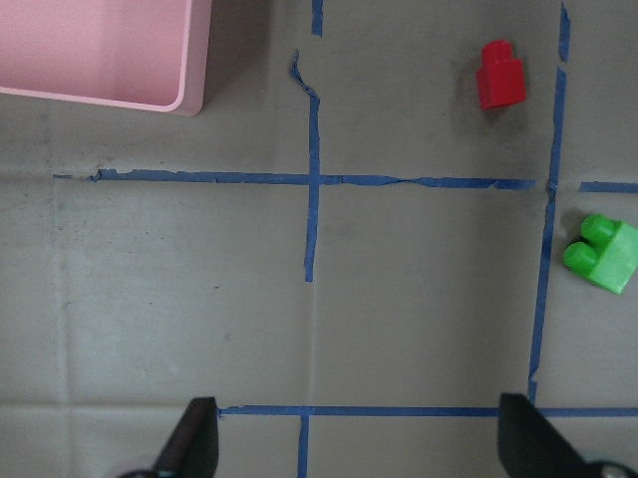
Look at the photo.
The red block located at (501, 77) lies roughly 359 mm from the fingertips.
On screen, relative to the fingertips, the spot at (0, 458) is lower.
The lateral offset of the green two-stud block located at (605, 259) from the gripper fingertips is 258 mm to the right.
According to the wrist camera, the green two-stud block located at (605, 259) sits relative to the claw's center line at 13 mm up.
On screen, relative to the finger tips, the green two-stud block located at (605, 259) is higher.
